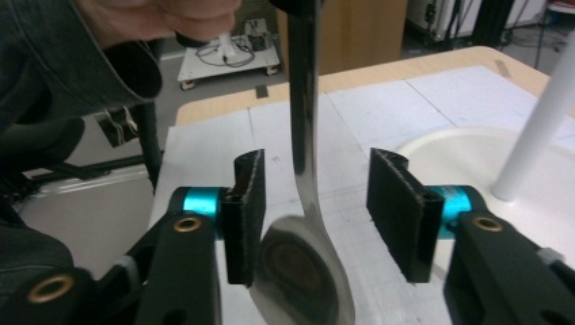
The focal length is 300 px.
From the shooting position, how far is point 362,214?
284mm

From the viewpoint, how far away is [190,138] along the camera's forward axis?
16.46 inches

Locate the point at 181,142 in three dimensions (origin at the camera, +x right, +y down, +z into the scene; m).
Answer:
(-0.149, -0.027, 0.413)

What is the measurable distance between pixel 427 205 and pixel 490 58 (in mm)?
595

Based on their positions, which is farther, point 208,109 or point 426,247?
point 208,109

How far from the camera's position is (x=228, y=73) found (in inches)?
88.68

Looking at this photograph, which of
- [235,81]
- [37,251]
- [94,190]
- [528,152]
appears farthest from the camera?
[235,81]

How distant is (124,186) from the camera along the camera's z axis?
1.334 meters

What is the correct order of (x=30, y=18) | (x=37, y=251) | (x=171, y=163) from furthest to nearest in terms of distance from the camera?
1. (x=171, y=163)
2. (x=37, y=251)
3. (x=30, y=18)

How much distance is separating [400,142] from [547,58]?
2169mm

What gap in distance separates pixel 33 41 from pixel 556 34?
287.6 cm

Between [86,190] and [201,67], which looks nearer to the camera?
[86,190]

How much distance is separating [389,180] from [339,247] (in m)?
0.185

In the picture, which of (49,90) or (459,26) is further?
(459,26)

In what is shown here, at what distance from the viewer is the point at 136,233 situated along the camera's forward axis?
43.94 inches

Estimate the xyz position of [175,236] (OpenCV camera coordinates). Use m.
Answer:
(-0.024, 0.016, 0.063)

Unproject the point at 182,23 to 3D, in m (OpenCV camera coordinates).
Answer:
(-0.067, -0.089, 0.188)

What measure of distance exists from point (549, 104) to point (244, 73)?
217.1 centimetres

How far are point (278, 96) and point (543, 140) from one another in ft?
1.191

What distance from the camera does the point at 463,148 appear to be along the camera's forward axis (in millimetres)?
321

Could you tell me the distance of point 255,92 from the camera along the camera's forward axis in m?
0.532

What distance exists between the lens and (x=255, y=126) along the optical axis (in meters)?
0.421

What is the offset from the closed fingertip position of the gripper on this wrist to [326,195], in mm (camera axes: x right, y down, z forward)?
(31, 29, 196)

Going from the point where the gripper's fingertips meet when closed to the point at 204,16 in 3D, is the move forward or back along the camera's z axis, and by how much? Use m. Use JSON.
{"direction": "forward", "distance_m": 0.068}

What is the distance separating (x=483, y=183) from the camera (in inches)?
11.05

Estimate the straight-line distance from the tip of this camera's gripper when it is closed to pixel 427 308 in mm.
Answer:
172

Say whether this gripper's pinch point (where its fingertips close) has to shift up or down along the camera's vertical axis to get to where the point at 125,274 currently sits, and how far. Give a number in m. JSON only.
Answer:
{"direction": "down", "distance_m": 0.017}
